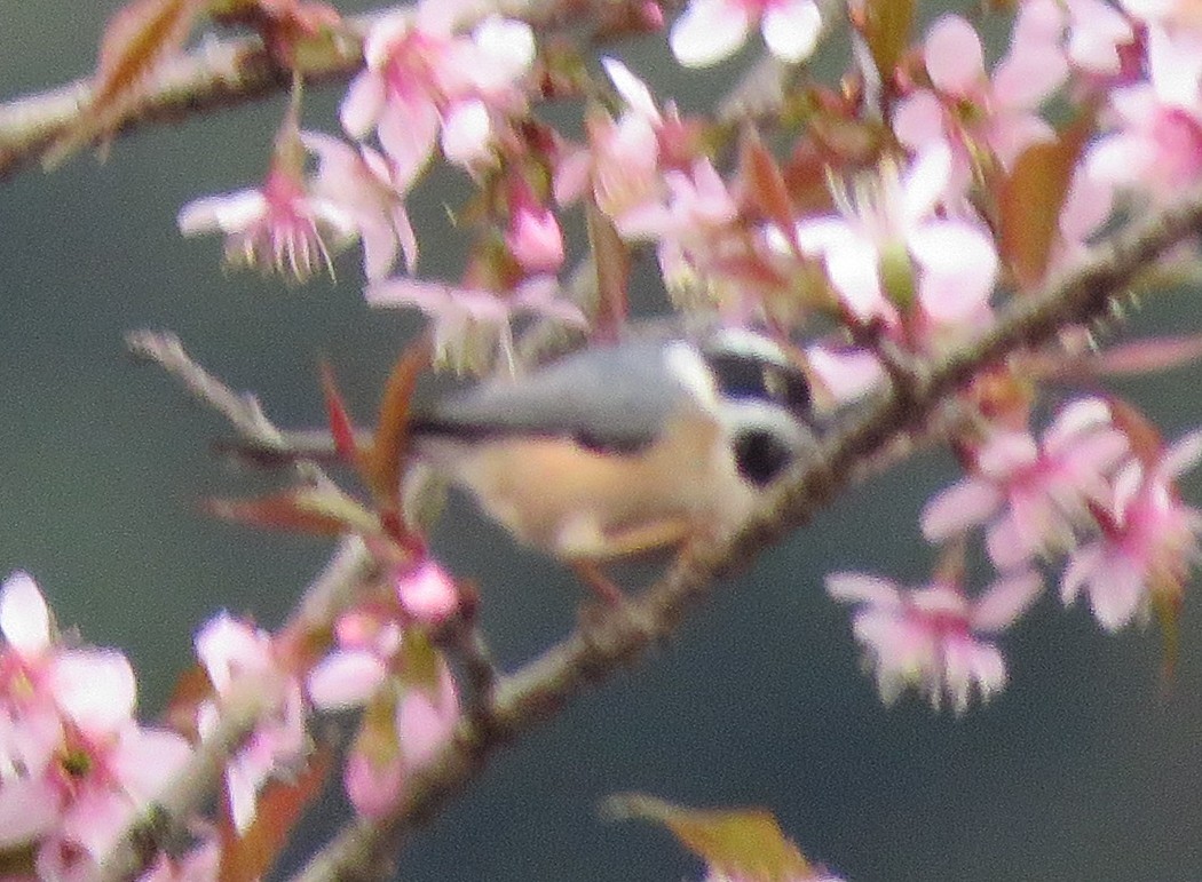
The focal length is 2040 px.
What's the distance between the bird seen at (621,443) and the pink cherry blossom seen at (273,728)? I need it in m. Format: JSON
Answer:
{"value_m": 0.083}
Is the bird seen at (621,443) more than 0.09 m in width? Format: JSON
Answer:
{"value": false}
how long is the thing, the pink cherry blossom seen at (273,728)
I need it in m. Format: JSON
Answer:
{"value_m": 0.033}
